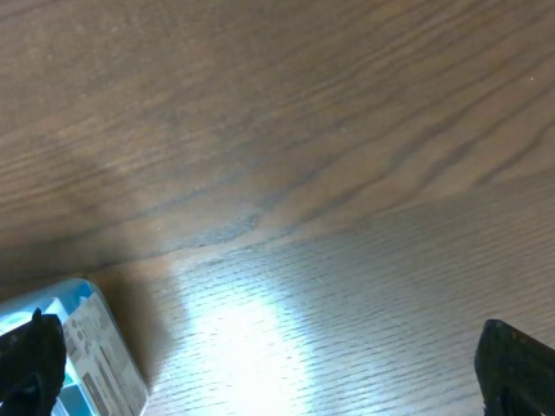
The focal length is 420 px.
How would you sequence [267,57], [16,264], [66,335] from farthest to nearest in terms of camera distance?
[16,264]
[267,57]
[66,335]

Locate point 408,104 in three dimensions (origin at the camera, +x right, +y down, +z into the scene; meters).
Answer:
(0.081, -0.064, 0.258)

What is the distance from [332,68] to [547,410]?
21.8 cm

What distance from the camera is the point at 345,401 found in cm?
30.5

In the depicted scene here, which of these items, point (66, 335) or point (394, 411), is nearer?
point (66, 335)

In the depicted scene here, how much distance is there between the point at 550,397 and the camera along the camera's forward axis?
0.073 metres

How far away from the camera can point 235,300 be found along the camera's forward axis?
29.1 centimetres

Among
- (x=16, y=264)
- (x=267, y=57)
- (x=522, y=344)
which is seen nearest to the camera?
(x=522, y=344)

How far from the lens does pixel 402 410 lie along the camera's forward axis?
30.5 cm

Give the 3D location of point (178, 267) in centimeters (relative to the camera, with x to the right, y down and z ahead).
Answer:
(-6.8, 4.1, 28.8)

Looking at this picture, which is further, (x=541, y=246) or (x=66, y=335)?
(x=541, y=246)

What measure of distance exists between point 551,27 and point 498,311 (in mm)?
181

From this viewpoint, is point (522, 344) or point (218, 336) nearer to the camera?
point (522, 344)

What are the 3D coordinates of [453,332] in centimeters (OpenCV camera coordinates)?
(12.1, 8.6, 29.0)

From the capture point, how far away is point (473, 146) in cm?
26.2

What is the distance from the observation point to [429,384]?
299 mm

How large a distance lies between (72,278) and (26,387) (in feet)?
0.745

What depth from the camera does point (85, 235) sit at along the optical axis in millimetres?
285

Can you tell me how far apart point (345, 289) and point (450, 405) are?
0.116 m

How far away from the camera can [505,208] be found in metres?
0.269

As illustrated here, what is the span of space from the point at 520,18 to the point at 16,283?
374mm

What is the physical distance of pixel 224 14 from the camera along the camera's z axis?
0.821 feet
